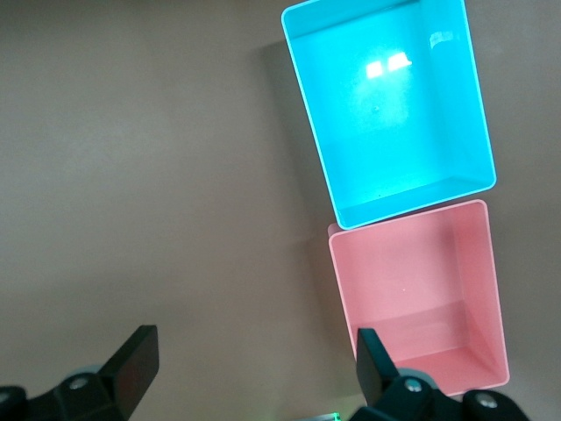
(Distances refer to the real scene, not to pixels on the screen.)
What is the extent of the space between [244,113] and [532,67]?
48.1cm

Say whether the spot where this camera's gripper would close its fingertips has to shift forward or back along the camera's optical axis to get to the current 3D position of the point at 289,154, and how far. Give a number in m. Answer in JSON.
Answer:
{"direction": "forward", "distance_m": 0.420}

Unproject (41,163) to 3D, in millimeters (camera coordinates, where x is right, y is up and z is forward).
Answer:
(-424, 85, 591)

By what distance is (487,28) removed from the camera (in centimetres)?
54.2

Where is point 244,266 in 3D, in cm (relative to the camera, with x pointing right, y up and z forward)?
(-7.0, -9.9, 62.1)

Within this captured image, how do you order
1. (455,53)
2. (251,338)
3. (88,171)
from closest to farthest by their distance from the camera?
(455,53) → (88,171) → (251,338)

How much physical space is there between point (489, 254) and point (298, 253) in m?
0.306

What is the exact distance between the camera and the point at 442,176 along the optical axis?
589mm

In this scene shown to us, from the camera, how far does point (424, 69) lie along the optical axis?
0.557 m

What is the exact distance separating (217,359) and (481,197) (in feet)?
1.876

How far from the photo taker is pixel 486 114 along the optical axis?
0.566 metres

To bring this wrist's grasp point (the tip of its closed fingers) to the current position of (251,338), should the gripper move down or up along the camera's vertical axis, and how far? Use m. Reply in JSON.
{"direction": "down", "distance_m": 0.183}

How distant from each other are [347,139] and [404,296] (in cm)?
30.9

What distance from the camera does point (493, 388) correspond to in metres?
0.660

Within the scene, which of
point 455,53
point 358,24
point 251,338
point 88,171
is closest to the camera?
point 455,53

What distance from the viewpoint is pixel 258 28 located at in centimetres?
54.7

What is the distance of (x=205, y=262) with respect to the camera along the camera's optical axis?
620 millimetres

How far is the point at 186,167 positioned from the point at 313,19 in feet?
1.022

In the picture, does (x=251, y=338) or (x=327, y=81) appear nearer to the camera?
(x=327, y=81)

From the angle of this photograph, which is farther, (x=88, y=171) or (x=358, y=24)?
(x=88, y=171)

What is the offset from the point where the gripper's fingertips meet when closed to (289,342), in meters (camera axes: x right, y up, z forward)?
(0.024, -0.190, 0.484)

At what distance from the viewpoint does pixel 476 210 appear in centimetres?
52.2

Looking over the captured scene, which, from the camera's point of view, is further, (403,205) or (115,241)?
(115,241)

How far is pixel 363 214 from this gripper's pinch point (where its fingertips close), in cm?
41.3

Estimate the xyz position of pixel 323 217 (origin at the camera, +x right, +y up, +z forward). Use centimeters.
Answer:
(7.3, -0.9, 60.3)

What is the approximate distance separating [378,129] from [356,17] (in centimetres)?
18.1

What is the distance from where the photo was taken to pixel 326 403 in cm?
67.1
